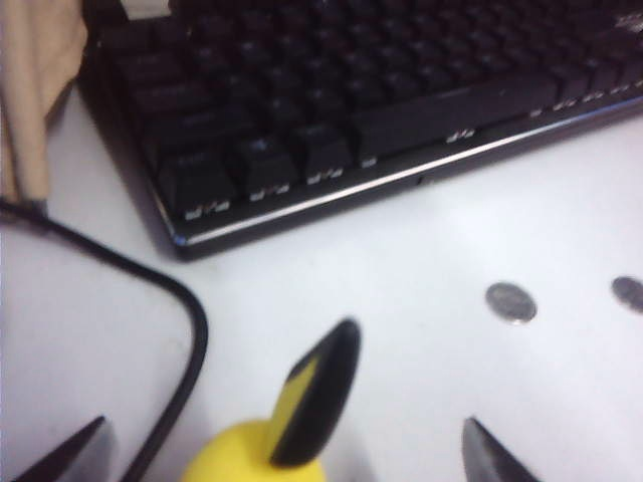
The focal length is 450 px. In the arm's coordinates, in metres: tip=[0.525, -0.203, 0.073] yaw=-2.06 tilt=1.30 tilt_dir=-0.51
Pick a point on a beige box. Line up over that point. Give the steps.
Beige box: at (35, 81)
Going straight down, the gripper lands at: (285, 424)
Error right in the image: about -0.093 m
Error up in the image: about 0.102 m
Image right, in the arm's axes = (cos(yaw), sin(yaw)) = (cos(-2.06), sin(-2.06)) = (-0.470, -0.883)
Image up, in the arm's axes = (-sin(yaw), cos(yaw)) = (0.883, -0.470)
Move = error right * image right + error up * image up = -0.093 * (-0.470, -0.883) + 0.102 * (0.883, -0.470) = (0.134, 0.034) m
Target = tip + move = (0.525, -0.203) + (0.134, 0.034) = (0.659, -0.169) m
Length of the move = sqrt(0.134^2 + 0.034^2) = 0.138 m
Lined up before the move (within 0.02 m)? 0.138 >= 0.02, so no
